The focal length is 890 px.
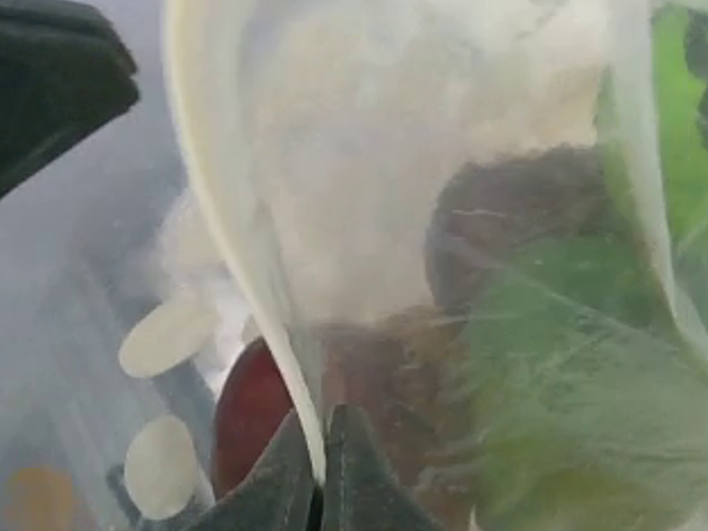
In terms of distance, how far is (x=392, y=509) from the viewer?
0.10 meters

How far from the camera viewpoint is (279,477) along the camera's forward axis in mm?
108

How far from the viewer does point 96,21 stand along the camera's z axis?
5.95 inches

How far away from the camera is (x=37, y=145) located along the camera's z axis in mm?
152

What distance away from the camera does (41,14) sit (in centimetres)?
14.7
